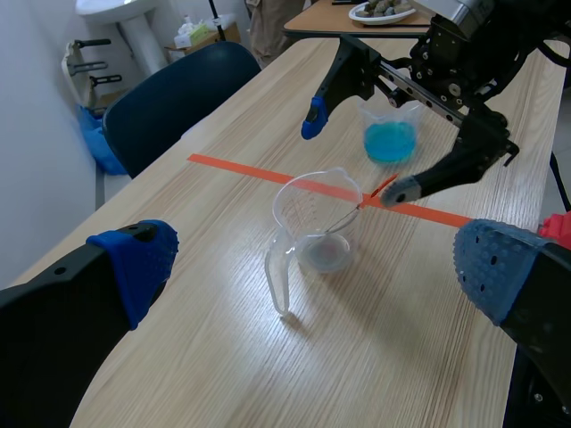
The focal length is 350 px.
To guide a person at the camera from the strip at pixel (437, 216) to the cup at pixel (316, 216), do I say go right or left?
Left
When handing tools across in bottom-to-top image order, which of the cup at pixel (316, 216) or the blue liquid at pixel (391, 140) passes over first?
The cup
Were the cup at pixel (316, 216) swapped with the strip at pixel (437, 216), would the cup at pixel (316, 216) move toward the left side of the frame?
No
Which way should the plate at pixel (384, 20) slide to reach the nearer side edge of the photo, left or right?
Right
